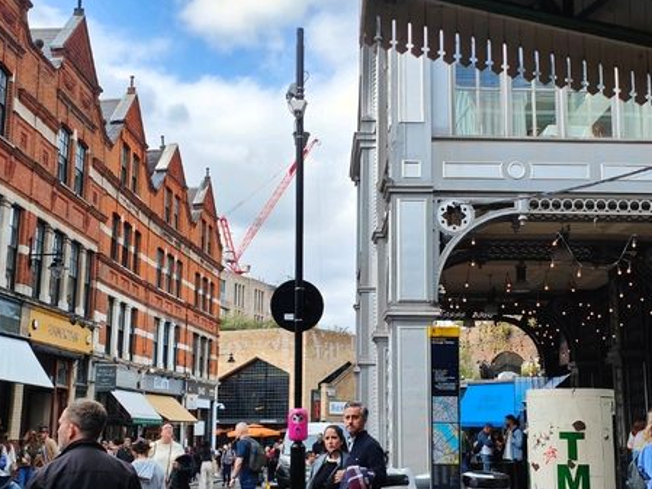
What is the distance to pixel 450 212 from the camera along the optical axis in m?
15.9

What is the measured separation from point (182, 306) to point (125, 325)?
7719mm

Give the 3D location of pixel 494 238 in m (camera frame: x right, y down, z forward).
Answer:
(3.74, -0.13, 19.66)

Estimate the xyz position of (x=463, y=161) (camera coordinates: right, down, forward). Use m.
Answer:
(2.49, -1.49, 16.01)

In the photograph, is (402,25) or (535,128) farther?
(535,128)

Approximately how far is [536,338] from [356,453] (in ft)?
82.8

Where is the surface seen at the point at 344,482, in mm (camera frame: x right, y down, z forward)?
(156, 1969, 7273)

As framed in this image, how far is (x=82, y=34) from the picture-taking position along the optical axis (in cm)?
2898

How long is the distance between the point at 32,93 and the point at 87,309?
25.8 ft

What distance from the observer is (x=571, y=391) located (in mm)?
9669

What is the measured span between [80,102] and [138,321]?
10.0 metres

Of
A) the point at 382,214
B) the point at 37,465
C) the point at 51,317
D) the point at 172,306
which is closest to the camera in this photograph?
the point at 37,465

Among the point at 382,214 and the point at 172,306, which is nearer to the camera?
the point at 382,214

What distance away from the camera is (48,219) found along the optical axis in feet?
84.0

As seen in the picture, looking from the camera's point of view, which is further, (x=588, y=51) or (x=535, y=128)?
(x=535, y=128)

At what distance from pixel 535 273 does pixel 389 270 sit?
8.96 metres

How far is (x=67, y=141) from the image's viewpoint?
27415 mm

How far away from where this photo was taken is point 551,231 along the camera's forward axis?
60.6 ft

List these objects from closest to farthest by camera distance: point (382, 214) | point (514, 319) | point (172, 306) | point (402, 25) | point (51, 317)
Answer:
point (402, 25), point (382, 214), point (51, 317), point (514, 319), point (172, 306)

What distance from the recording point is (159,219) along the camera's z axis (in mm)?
37454

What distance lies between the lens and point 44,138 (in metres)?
25.2

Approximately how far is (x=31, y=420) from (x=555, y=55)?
21652mm

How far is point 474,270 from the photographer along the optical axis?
23627mm
